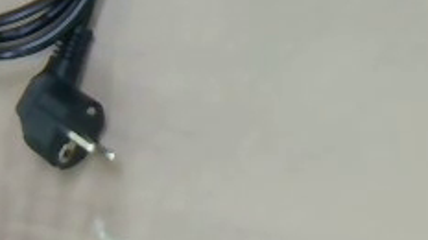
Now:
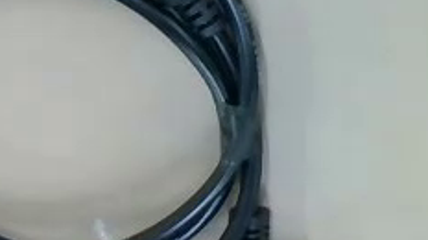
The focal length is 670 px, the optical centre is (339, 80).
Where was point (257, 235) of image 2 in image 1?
[76, 38]
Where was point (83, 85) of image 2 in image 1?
out of view
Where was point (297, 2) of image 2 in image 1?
out of view
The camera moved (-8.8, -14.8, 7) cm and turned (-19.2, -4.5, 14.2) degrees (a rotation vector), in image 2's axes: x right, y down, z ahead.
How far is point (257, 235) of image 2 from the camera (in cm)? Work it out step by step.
Match in image 1: (76, 38)
Lens distortion: too large to triangulate
Estimated depth ~ 23.0 cm
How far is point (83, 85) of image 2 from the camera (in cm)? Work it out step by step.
Match in image 1: out of view, so can't triangulate
Estimated depth ~ 22.9 cm
